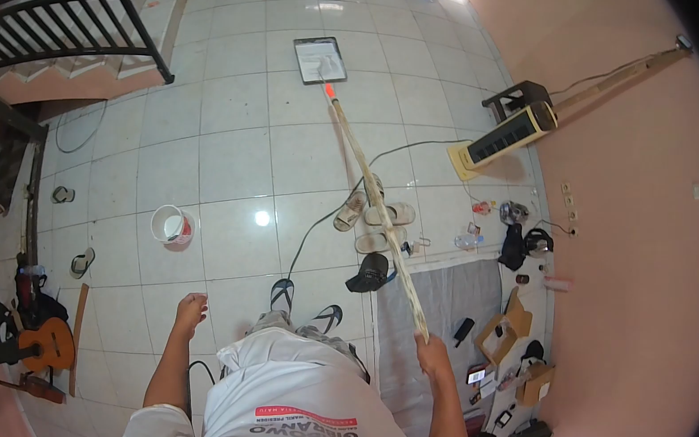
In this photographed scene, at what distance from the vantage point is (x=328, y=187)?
143.8 cm

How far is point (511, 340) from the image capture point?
60.51 inches

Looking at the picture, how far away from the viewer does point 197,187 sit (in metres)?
1.275

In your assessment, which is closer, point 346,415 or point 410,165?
point 346,415

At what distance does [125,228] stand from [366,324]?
1446mm

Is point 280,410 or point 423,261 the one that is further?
point 423,261

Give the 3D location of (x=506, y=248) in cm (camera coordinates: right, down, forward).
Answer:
(107.5, 18.3, 164.9)

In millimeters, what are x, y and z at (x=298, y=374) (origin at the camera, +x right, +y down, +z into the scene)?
(-76, 247, 380)

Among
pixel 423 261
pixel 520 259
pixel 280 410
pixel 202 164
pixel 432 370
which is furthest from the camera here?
pixel 520 259

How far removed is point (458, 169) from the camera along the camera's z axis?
64.95 inches

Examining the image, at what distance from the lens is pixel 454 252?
5.098 feet

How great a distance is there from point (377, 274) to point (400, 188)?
506 millimetres

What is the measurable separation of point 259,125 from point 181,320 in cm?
119.5

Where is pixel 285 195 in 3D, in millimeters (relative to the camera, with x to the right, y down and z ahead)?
(-328, -122, 1391)

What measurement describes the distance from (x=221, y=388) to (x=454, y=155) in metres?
1.715

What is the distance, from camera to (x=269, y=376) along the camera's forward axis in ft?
1.202

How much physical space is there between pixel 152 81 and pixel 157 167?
613 millimetres

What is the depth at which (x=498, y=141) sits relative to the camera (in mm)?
1306

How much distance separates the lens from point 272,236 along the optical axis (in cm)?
134.7

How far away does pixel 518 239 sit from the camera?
1.672 meters

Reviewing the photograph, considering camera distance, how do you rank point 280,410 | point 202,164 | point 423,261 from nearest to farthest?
point 280,410 → point 202,164 → point 423,261

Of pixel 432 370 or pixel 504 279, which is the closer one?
pixel 432 370

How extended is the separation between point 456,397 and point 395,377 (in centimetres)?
109.1
